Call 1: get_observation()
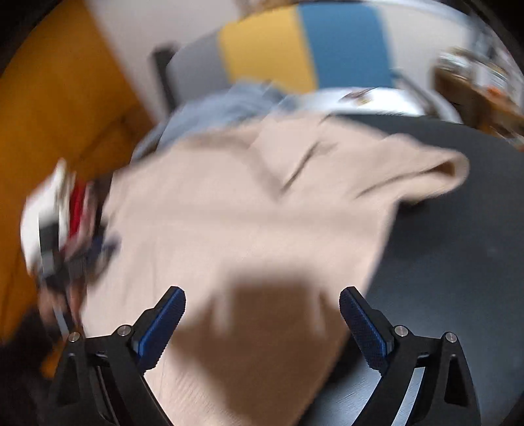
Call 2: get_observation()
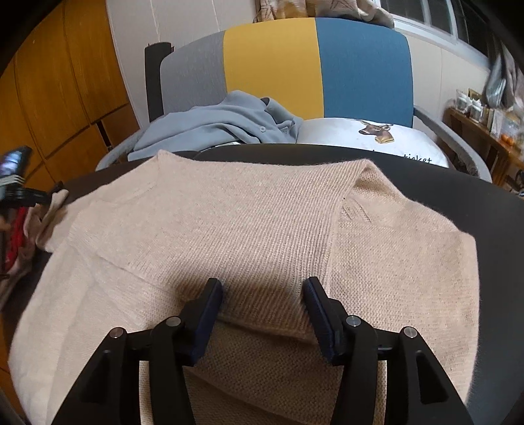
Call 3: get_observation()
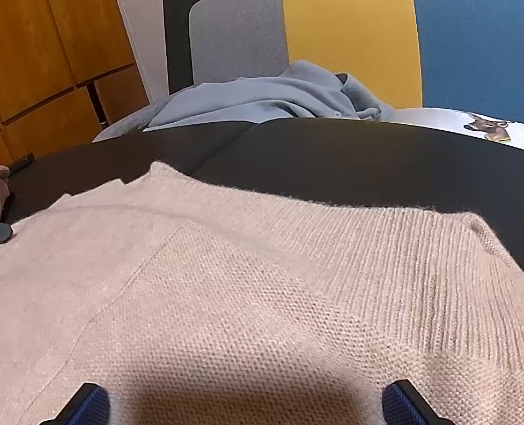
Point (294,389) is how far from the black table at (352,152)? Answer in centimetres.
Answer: Around 28.9 cm.
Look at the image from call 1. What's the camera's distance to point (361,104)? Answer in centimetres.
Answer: It's roughly 49.5 cm from the lens.
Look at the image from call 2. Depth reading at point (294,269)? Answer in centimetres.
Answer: I'd say 11.9 cm.
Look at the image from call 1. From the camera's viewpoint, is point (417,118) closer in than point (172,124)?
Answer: Yep.
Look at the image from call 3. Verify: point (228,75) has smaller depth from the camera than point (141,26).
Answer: Yep.
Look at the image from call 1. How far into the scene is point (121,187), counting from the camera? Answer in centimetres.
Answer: Roughly 43.7 cm from the viewpoint.
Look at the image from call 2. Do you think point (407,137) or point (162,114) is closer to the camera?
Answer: Point (407,137), it seems.
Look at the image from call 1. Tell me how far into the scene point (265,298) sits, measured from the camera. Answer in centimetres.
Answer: That's 18.8 cm.
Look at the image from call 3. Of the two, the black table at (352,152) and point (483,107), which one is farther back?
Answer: It's point (483,107).
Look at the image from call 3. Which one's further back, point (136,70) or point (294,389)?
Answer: My answer is point (136,70).
